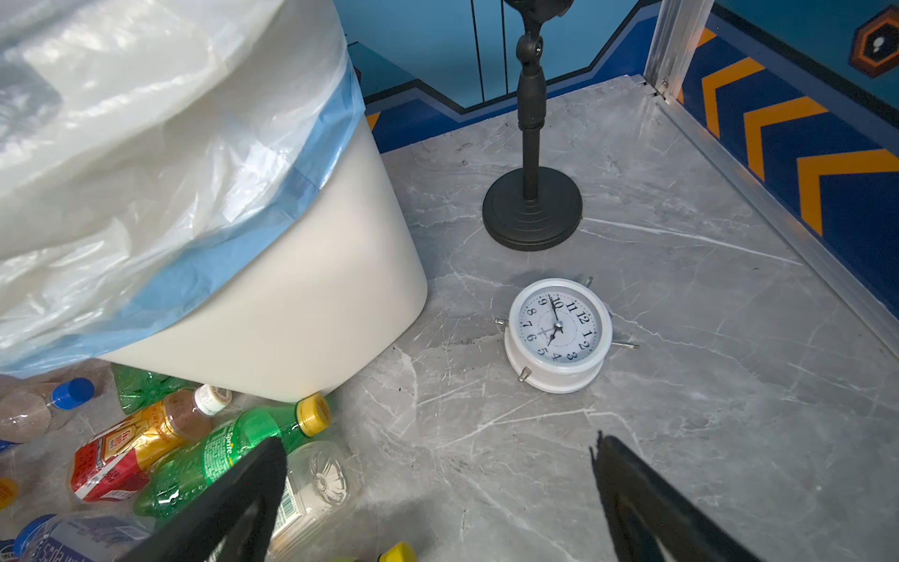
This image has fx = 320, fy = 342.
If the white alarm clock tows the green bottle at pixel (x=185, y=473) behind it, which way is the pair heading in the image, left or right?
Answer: Right
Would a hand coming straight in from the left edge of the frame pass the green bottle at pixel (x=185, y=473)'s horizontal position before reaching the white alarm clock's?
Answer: Yes
